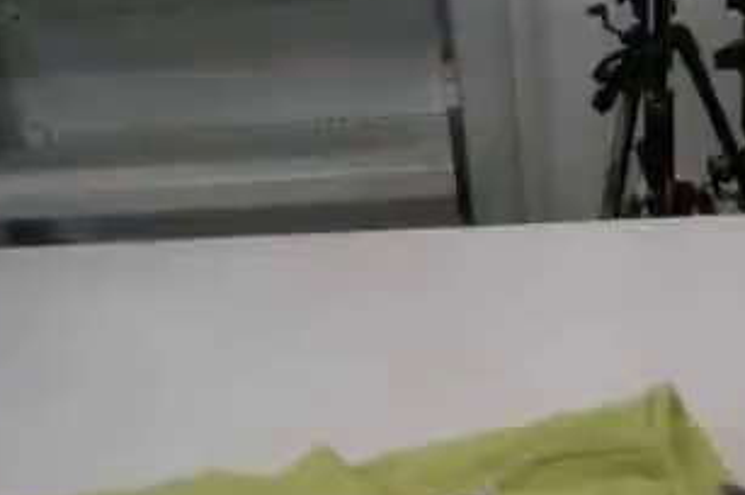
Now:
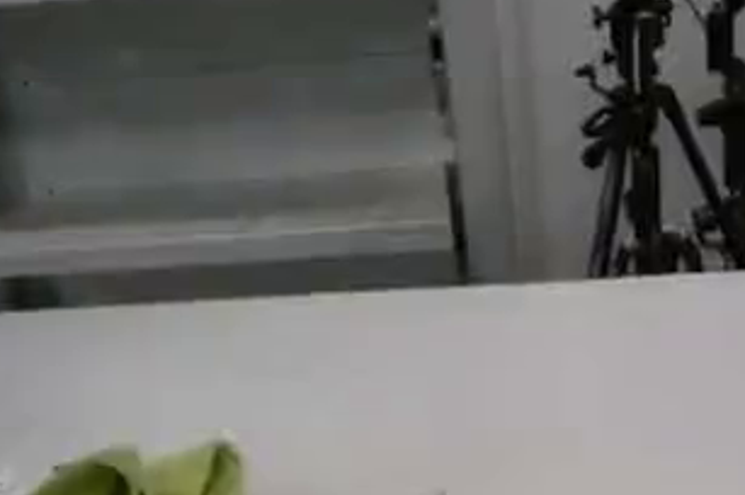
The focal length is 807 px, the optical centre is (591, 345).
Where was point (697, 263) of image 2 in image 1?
[713, 213]
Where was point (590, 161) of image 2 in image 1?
[601, 104]
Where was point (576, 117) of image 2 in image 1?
[588, 64]
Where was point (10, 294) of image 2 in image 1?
[8, 234]
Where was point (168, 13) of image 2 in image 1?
out of view
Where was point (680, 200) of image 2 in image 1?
[695, 148]
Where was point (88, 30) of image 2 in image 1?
out of view
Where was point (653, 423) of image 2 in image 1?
[659, 378]
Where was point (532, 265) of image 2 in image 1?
[542, 216]
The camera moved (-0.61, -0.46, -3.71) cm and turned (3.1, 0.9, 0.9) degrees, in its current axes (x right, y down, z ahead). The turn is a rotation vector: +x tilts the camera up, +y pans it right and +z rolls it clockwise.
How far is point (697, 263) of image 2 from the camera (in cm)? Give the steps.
Same point in image 1: (713, 213)
Lens distortion: small
Corrected for the turn = (713, 213) rotated by (-3.1, -0.9, -0.9) degrees = (697, 256)
Shift in y = 256 − 263 = -7 px, too small to triangulate
Depth by eye ≈ 122.2 cm
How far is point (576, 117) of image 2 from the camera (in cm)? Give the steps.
Same point in image 1: (588, 64)
Lens distortion: small
Corrected for the turn = (588, 64) rotated by (-3.1, -0.9, -0.9) degrees = (571, 112)
Shift in x = 571 − 576 = -5 px, too small to triangulate
Depth by eye ≈ 159.6 cm
